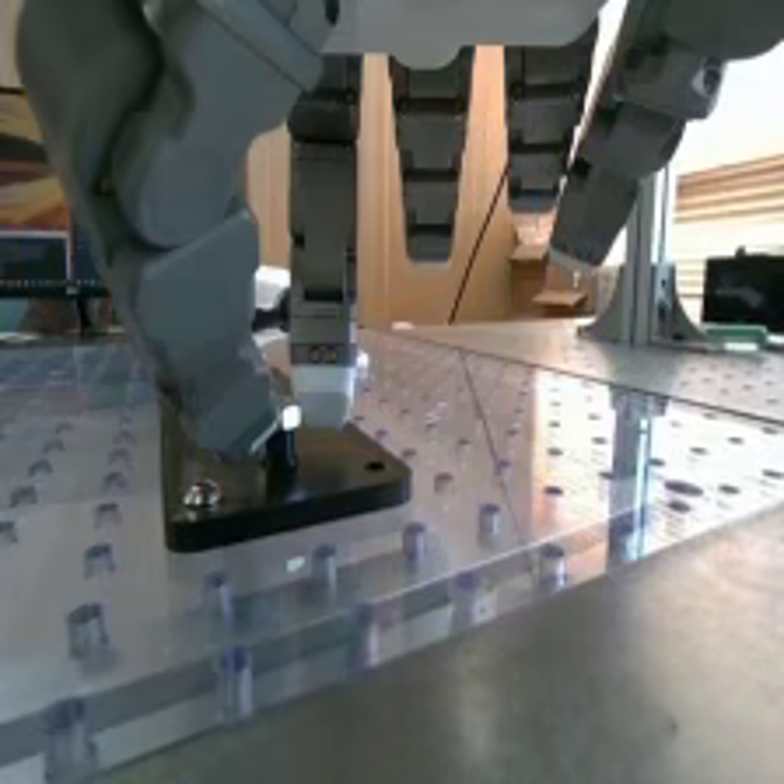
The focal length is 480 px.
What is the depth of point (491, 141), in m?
3.243
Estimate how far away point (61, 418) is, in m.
0.232
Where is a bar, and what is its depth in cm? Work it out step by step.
Position in the image: (344, 495)
Endpoints: (162, 477), (407, 477)
Apparent size = 407 - 162 = 245 px
Real size ≈ 7.0 cm
Distance = focal length * real size / apparent size = 480 * 7.0 / 245 = 13.7 cm
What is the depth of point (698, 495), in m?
0.147
